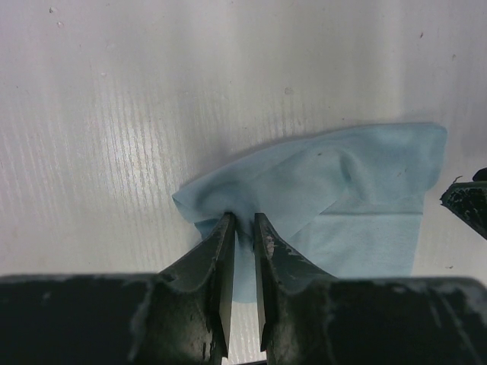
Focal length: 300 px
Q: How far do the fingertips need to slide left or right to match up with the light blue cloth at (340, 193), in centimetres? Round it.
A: right: 5 cm
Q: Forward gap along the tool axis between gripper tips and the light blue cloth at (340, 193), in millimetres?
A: ~12 mm
